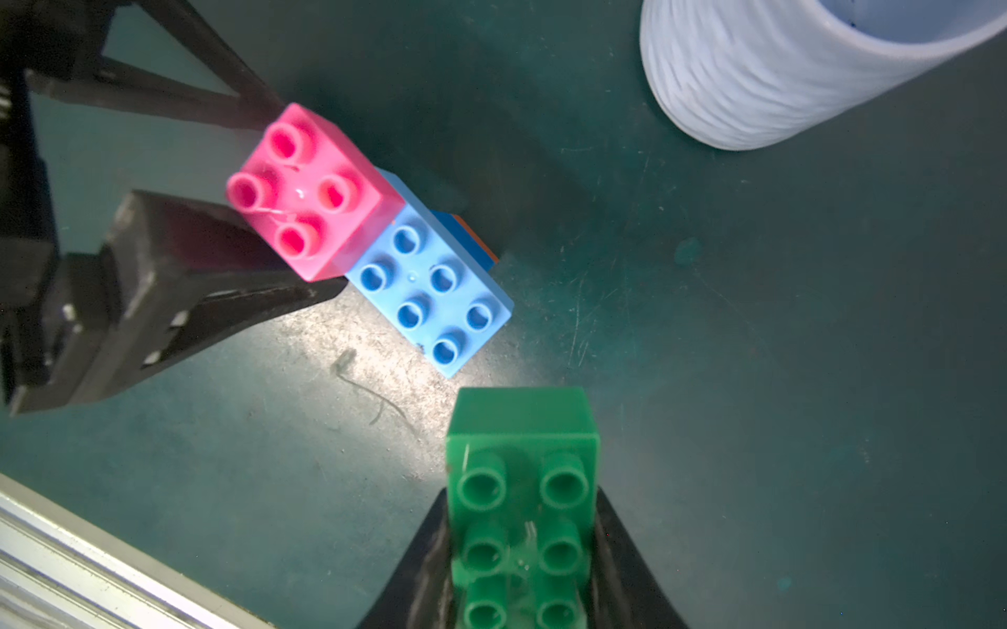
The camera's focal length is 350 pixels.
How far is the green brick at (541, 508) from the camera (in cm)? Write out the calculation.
Real size ≈ 2.9 cm
Endpoints: (448, 508), (595, 508)
Size in the image = 595 − 448 = 147 px
Depth = focal length × real size / size in the image = 350 × 2.9 / 147 = 6.9 cm
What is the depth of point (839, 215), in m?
0.19
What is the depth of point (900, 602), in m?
0.23
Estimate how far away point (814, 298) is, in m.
0.20
